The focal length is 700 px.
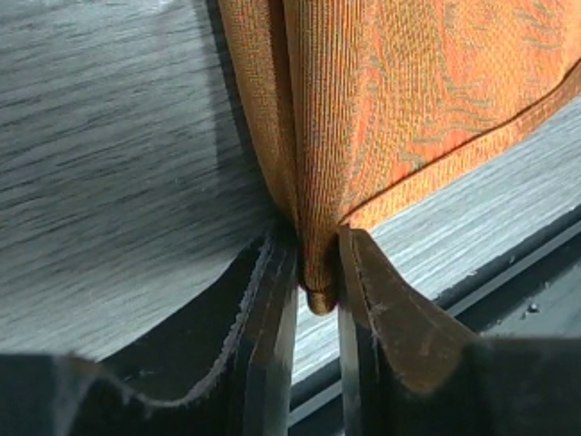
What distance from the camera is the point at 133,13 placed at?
4.00 inches

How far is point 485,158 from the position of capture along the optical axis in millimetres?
185

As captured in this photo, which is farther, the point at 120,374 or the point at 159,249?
the point at 159,249

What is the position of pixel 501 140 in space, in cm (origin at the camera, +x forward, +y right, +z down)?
(18.5, 5.7, -2.1)

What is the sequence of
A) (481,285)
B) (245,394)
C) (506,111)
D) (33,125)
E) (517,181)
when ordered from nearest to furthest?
(245,394) < (33,125) < (506,111) < (517,181) < (481,285)

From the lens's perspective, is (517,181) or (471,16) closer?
(471,16)

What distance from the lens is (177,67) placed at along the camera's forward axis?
4.41 inches

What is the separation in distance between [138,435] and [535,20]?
15.4 cm

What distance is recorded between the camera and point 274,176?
0.444 ft

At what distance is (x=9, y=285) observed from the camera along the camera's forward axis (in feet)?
0.378

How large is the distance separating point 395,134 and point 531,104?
0.184ft

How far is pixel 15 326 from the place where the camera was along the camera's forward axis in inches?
4.76

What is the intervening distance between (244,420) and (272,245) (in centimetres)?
5.8

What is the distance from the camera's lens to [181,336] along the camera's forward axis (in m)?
0.087

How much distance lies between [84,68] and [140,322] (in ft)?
0.189

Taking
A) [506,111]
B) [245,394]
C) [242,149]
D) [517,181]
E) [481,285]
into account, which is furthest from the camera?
[481,285]

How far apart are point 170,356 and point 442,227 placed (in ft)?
0.452

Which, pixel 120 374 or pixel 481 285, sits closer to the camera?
pixel 120 374

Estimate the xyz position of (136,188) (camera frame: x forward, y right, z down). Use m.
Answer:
(0.121, -0.026, -0.005)

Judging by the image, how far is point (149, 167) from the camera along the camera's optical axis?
0.120 m

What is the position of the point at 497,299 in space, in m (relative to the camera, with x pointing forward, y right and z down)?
(0.286, 0.085, 0.033)

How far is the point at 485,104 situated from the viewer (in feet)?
0.566

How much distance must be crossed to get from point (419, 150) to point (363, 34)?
0.047 meters
